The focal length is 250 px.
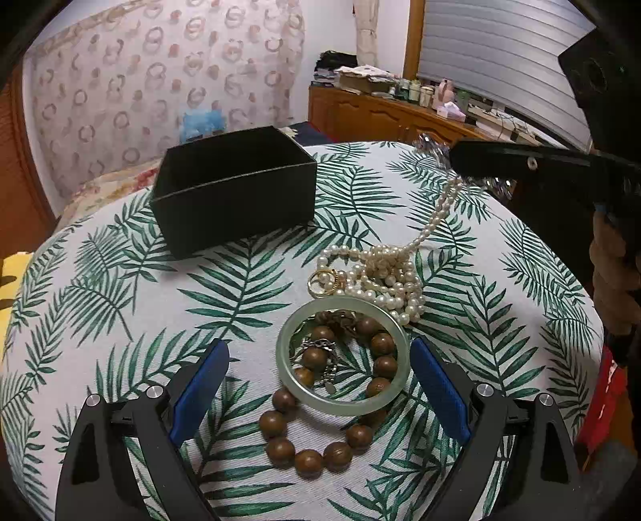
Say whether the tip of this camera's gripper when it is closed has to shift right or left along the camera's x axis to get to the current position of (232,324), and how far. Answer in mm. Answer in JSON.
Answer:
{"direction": "left", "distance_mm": 54}

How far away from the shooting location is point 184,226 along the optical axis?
0.160 m

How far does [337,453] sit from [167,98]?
2.157 m

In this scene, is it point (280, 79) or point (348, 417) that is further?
point (280, 79)

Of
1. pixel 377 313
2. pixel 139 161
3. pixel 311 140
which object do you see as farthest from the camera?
pixel 139 161

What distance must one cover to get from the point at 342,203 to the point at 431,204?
10.6 centimetres

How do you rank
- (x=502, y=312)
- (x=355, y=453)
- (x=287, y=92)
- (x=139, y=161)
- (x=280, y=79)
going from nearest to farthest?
(x=355, y=453) → (x=502, y=312) → (x=139, y=161) → (x=280, y=79) → (x=287, y=92)

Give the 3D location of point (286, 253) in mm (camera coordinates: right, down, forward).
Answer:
(-26, -15, 187)

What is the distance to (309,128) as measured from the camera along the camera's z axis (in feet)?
4.188

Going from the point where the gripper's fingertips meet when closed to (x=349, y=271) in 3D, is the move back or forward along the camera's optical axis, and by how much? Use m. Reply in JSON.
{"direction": "forward", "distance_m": 0.042}

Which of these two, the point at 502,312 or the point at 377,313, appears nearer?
the point at 377,313

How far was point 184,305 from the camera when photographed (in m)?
0.149

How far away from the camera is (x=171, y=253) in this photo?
0.591 feet

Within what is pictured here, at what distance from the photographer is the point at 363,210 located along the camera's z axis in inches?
9.16

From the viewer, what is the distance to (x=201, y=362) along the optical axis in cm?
8.7

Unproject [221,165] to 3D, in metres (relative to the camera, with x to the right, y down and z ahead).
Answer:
(-0.113, -0.123, 0.247)

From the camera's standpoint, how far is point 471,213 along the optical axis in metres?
0.256

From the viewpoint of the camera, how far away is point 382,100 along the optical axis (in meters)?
1.269

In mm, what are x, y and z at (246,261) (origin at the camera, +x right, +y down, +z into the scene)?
(-56, -9, 179)

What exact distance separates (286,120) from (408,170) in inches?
79.69

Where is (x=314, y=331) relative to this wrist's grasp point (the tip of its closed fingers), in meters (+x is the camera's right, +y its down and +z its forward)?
(-0.003, -0.003, 0.001)

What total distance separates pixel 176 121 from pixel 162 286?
200.9cm

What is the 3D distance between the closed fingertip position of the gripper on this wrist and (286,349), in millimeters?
20

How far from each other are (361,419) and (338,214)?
6.90 inches

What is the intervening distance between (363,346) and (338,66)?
221.5 cm

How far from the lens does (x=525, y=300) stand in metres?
0.169

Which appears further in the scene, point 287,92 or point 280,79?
point 287,92
